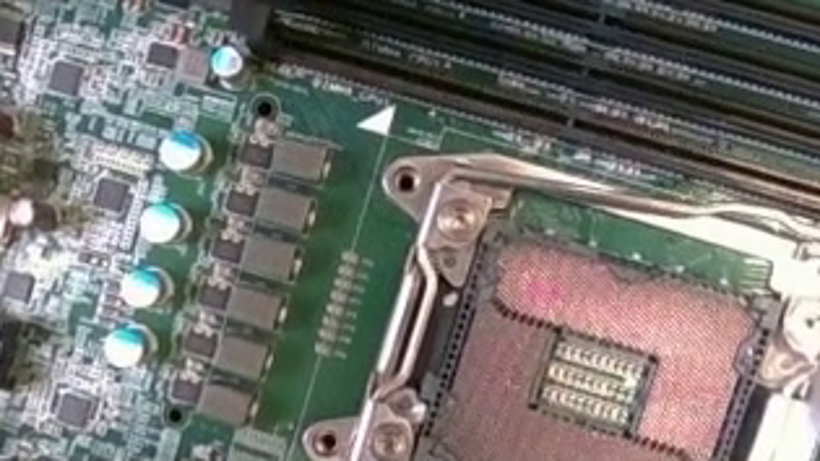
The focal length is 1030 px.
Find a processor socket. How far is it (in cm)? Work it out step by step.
Location: (579, 402)
Edge pixels: (391, 319), (817, 449)
Size in pixels = √((817 - 391)² + (449 - 319)²) = 445 px
Real size ≈ 8.4 cm
Distance = focal length · real size / size in pixels = 1030 · 8.4 / 445 = 19.4 cm
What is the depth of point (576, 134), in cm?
19.8
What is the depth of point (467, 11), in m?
0.20
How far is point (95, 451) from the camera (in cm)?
22.0
